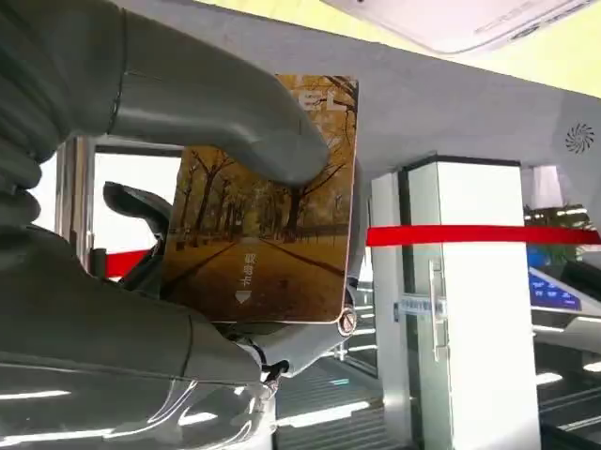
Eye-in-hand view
[request] What distance is the point at (438, 185) from the camera at in centimetres? A rough figure will do. Say it as you would aloud.
[reply] three hundred thirty centimetres
[request] Give me the range from the camera to the point at (597, 132). Answer in centimetres. A rough figure will do. Say it as you would aloud.
[reply] one hundred sixteen centimetres
[request] camera-to-point at (517, 341) minus camera-to-point at (593, 141) in centimetres? A rough figure will do. Say it as you would aloud.
[reply] two hundred twenty-one centimetres
[request] Give the depth of the point at (486, 408) relative to the camera. Answer in centimetres. A rough figure will do. Say it as you would aloud.
[reply] three hundred twenty centimetres
